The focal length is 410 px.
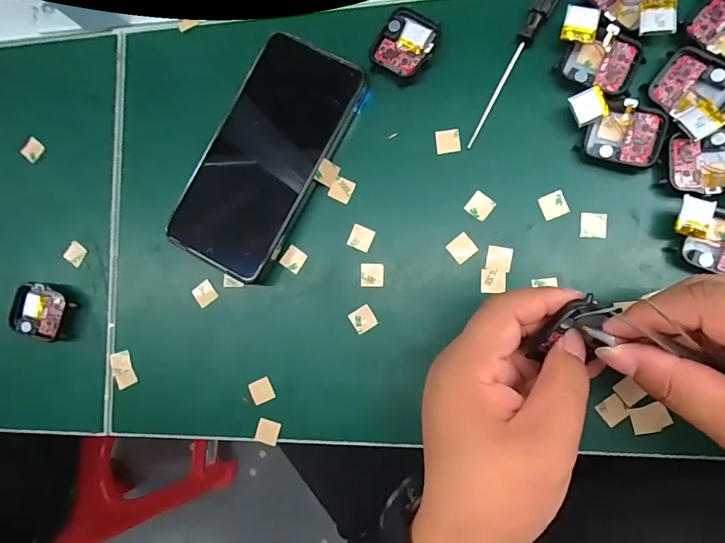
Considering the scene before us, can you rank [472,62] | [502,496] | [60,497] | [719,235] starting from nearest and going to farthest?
[502,496], [719,235], [472,62], [60,497]

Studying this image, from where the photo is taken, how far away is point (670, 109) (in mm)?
230

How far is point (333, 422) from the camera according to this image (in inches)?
11.08

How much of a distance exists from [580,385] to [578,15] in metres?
0.218

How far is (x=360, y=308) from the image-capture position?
0.277 meters

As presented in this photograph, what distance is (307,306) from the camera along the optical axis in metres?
0.289

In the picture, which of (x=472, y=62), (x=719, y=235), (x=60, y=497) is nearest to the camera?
(x=719, y=235)

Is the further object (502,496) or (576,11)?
(576,11)

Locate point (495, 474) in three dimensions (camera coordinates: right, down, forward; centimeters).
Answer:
(5.8, 8.8, 17.4)

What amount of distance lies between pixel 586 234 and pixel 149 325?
0.308 meters

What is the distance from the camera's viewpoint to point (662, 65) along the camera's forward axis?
235 mm

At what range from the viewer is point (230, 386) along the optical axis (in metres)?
0.297

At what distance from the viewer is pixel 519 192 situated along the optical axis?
25.7cm

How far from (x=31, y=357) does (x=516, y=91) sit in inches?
18.80

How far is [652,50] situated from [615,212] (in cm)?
10.3

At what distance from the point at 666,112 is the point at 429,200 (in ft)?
0.493

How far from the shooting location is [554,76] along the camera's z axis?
253 mm

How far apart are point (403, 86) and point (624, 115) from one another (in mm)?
140

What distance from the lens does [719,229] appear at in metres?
0.220

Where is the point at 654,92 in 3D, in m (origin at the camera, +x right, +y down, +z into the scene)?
(0.178, -0.109, 0.236)

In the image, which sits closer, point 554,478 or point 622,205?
point 554,478

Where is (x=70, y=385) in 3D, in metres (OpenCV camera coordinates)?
(-0.291, 0.115, 0.451)
